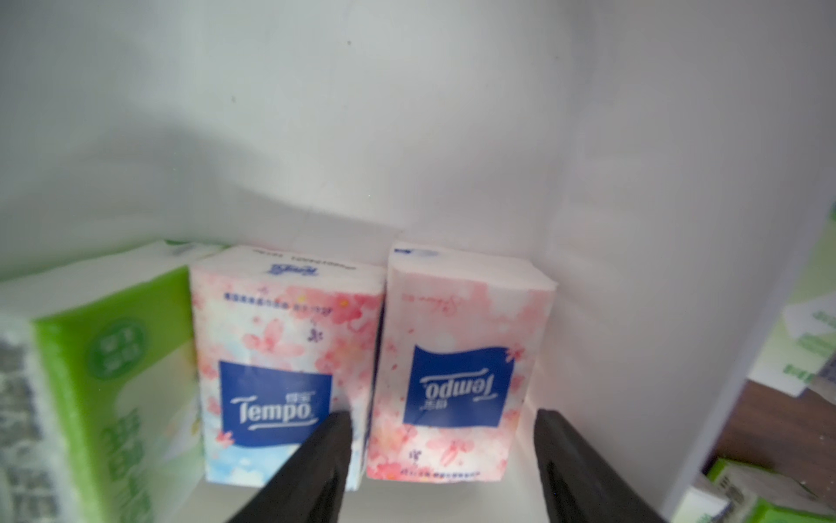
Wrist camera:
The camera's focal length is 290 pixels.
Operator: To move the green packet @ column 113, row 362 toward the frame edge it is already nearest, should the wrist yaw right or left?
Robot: right
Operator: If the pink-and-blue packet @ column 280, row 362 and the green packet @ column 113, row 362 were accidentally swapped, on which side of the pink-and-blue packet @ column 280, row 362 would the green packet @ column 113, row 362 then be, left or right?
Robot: right
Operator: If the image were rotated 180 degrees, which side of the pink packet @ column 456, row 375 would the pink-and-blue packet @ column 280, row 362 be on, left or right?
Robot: right
